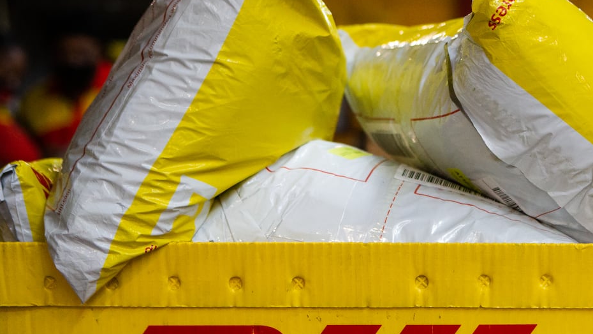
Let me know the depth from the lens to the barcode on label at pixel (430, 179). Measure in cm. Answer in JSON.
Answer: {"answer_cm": 79}
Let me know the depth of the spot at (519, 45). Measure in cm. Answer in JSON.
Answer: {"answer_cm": 69}
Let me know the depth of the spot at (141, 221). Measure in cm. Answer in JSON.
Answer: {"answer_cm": 70}
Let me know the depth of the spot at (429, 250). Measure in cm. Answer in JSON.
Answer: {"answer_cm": 71}
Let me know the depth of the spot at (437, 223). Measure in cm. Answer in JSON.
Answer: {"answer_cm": 74}
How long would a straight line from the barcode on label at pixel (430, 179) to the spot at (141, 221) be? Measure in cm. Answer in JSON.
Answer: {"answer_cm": 21}
